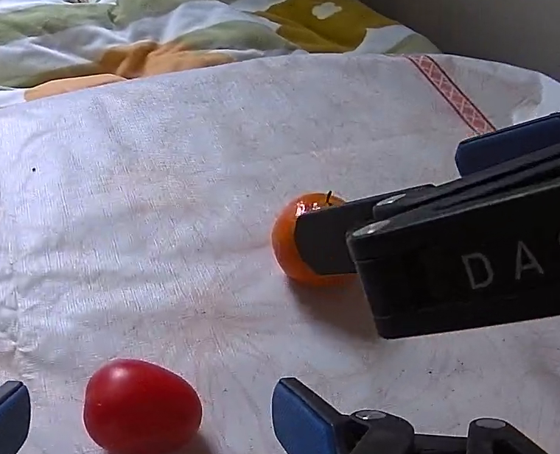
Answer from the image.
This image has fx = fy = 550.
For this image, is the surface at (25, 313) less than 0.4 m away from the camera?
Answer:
Yes.
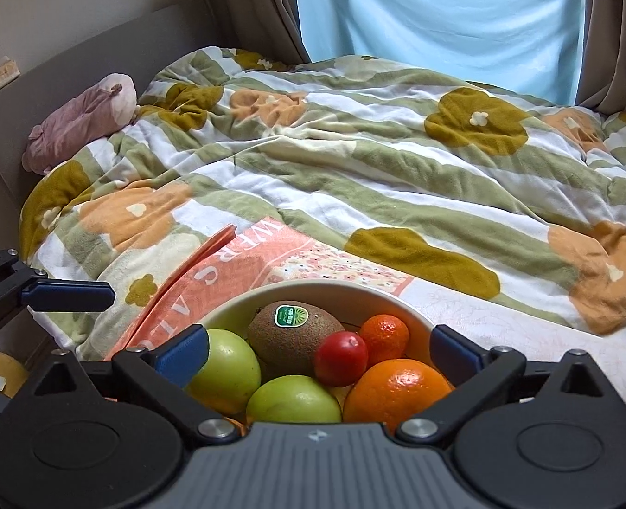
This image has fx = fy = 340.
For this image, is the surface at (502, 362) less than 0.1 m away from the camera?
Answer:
Yes.
